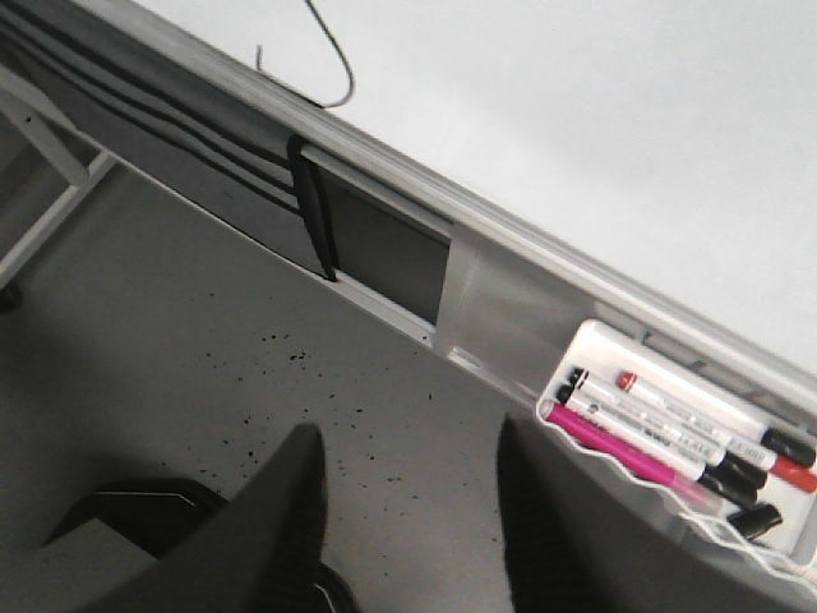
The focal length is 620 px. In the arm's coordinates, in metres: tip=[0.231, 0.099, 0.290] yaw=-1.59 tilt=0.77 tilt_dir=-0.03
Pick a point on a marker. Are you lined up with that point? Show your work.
Marker: pixel (603, 415)
Where the gripper would land if lowered straight down: (415, 557)
Error right in the picture ≈ 0.132 m
Error up in the picture ≈ 0.075 m
Picture right, in the arm's axes = (cos(yaw), sin(yaw)) = (cos(-1.59), sin(-1.59)) = (-0.019, -1.000)
Picture up, in the arm's axes = (-sin(yaw), cos(yaw)) = (1.000, -0.019)
Move = error right * picture right + error up * picture up = 0.132 * (-0.019, -1.000) + 0.075 * (1.000, -0.019) = (0.072, -0.133) m
Goal = tip + move = (0.231, 0.099) + (0.072, -0.133) = (0.303, -0.034) m
Length of the move = sqrt(0.072^2 + (-0.133)^2) = 0.151 m
Lined up (within 0.02 m)? 0.151 >= 0.02, so no
